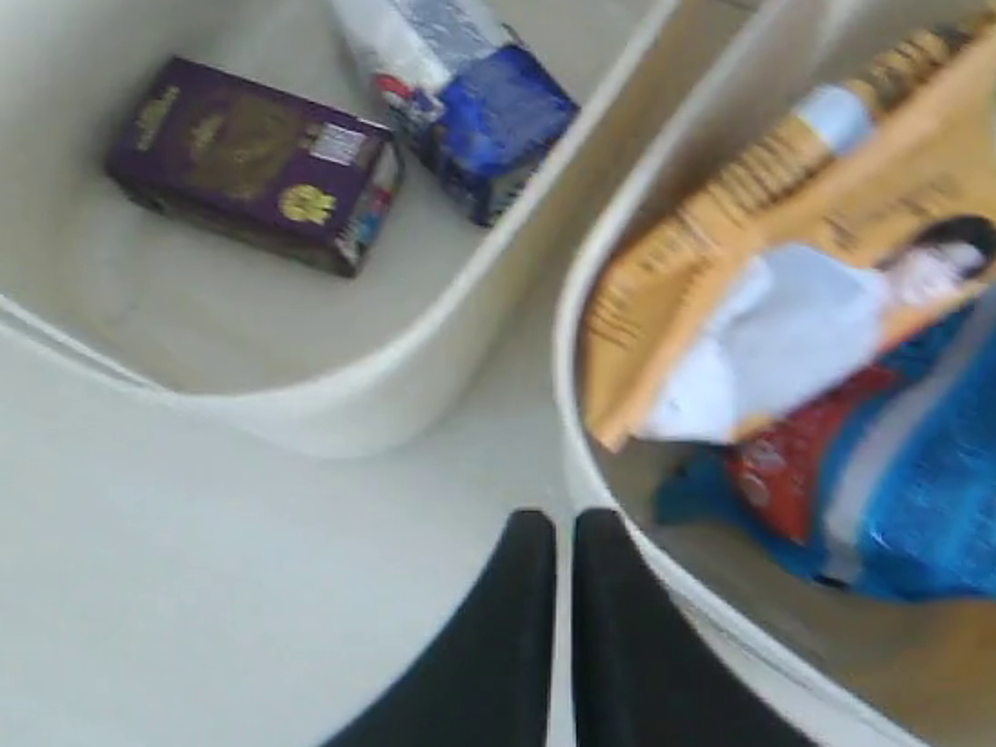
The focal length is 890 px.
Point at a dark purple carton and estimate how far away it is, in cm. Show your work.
Position in the image: (288, 175)
Opposite edges: (230, 235), (280, 91)
Span in pixels = sqrt((280 - 230)^2 + (235 - 91)^2) = 152 px
Physical span ≈ 5.3 cm
Depth = focal length * physical span / span in pixels = 890 * 5.3 / 152 = 31.0 cm
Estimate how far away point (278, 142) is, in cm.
30.8
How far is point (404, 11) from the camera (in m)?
0.31
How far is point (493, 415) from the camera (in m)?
0.32
